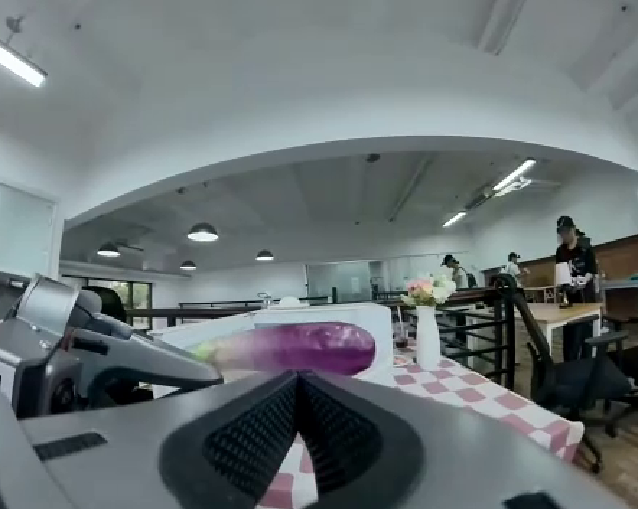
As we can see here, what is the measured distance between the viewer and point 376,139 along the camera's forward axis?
4.950 ft

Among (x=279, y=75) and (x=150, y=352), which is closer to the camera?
(x=150, y=352)

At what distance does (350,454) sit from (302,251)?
190.15 inches

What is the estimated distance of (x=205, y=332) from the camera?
43.1 centimetres

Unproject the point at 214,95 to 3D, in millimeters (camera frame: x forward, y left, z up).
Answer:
(1701, 971, 1540)

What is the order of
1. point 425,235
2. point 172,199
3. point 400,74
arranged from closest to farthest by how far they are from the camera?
point 400,74, point 172,199, point 425,235

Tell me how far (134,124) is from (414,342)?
3298mm

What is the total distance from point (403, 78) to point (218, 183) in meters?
3.034

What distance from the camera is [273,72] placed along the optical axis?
1.660 meters

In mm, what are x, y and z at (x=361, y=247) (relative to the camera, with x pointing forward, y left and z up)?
(4840, -955, 166)

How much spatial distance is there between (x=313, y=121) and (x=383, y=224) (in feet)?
12.105

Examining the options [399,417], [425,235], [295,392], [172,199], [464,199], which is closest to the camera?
[399,417]

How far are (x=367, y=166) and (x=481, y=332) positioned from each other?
2794 millimetres

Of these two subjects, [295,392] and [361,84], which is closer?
[295,392]

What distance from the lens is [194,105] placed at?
1.716 m

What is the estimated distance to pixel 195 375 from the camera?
4.34 inches

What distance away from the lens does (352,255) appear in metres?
4.822

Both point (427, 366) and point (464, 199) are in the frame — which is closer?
point (427, 366)

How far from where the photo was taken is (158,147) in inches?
67.95

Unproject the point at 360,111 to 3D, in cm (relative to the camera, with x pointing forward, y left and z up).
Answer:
(154.5, -33.2, 112.2)

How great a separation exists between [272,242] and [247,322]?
442.0 cm

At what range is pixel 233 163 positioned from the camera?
5.389 feet

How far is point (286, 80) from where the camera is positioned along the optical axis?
164.5cm
